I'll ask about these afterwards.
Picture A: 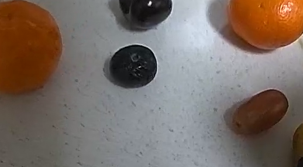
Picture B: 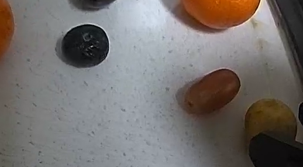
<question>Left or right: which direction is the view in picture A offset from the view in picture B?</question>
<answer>Left</answer>
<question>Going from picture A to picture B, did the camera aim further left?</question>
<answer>No</answer>
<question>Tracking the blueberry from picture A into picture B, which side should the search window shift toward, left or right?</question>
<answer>Left</answer>
